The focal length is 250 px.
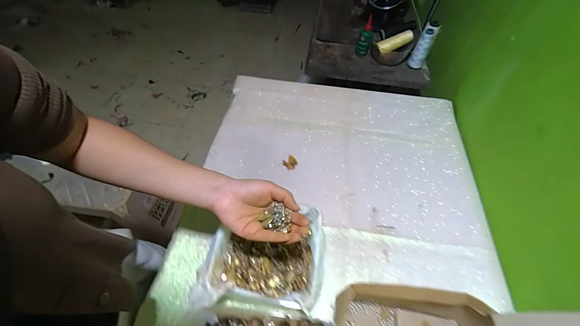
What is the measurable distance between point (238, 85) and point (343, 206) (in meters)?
0.450

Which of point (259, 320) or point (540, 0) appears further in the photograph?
point (540, 0)

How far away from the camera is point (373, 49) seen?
2.597 ft

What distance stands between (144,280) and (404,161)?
58.8 centimetres

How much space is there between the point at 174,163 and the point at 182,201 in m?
0.051

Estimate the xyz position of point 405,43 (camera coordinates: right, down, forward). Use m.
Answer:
(0.340, -0.353, 0.750)

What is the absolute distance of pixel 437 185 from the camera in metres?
0.555

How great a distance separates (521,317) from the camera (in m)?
0.296

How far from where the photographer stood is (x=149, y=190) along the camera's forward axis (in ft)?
1.077

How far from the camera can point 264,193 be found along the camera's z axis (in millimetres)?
335

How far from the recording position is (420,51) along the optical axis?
0.740 m

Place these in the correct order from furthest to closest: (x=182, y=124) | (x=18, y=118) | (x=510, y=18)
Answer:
(x=182, y=124)
(x=510, y=18)
(x=18, y=118)

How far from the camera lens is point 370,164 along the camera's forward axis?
1.901 ft

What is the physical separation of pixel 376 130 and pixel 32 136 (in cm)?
61.4

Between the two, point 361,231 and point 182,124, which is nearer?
point 361,231

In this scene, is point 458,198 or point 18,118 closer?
point 18,118

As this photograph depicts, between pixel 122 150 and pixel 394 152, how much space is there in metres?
0.540

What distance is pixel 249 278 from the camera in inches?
15.87

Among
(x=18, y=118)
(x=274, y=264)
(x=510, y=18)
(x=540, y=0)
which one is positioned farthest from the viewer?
(x=510, y=18)

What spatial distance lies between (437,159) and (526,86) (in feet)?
0.673

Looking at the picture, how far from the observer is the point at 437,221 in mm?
510

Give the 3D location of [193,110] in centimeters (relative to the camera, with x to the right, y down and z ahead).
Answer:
(-62.5, -34.0, 165.7)

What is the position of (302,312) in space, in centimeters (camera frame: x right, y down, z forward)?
(1.7, 21.0, 35.8)
